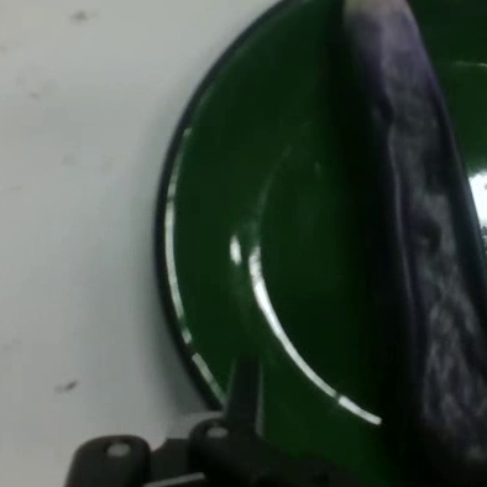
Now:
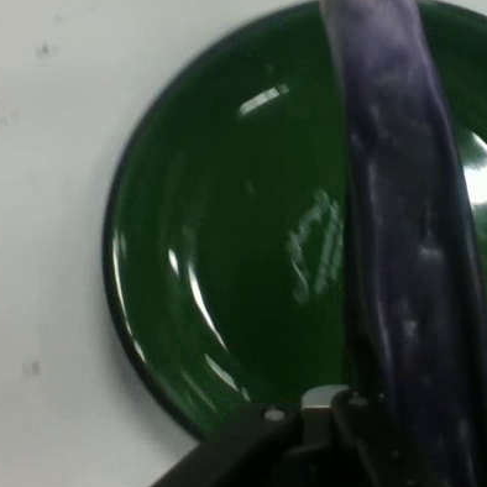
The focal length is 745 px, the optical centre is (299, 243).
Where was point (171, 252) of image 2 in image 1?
[233, 247]
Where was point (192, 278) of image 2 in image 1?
[255, 276]
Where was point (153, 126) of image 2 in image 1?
[212, 98]
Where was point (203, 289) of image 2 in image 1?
[269, 289]
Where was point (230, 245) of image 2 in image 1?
[299, 237]
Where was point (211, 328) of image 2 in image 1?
[280, 334]
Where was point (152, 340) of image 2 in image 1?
[214, 348]
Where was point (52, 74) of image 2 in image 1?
[90, 44]
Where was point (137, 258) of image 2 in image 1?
[194, 252]
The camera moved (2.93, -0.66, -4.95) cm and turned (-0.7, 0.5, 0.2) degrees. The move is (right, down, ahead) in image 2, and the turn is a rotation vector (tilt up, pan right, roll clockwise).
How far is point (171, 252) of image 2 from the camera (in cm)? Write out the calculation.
Match in image 1: (233, 247)
Lens distortion: small
Corrected for the turn = (233, 247) rotated by (0.7, -0.5, -0.2) degrees = (226, 238)
Shift in x = 226 - 171 = 55 px
Pixels from centre = 226 - 299 = -73 px
Depth = (focal length * move right - pixels from centre * move ahead) / shift = (745 * 2.93 - (-73) * (-4.95)) / 55 = (2182.85 - 361.35) / 55 = 1821.5 / 55 = 33.1 cm
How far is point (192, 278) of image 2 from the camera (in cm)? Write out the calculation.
Match in image 1: (255, 276)
Lens distortion: small
Corrected for the turn = (255, 276) rotated by (0.7, -0.5, -0.2) degrees = (249, 267)
Shift in x = 249 - 192 = 57 px
Pixels from centre = 249 - 299 = -50 px
Depth = (focal length * move right - pixels from centre * move ahead) / shift = (745 * 2.93 - (-50) * (-4.95)) / 57 = (2182.85 - 247.5) / 57 = 1935.35 / 57 = 34.0 cm
